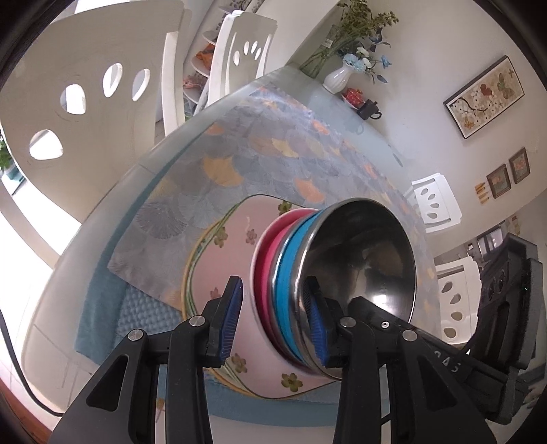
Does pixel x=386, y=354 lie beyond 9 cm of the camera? No
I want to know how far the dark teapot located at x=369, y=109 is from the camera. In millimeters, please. 819 mm
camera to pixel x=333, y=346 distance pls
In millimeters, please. 68 mm
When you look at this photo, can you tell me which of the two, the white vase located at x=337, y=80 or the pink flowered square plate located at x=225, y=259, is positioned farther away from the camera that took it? The white vase
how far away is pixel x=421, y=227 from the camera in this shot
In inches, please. 25 in
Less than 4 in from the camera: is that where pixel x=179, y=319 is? No
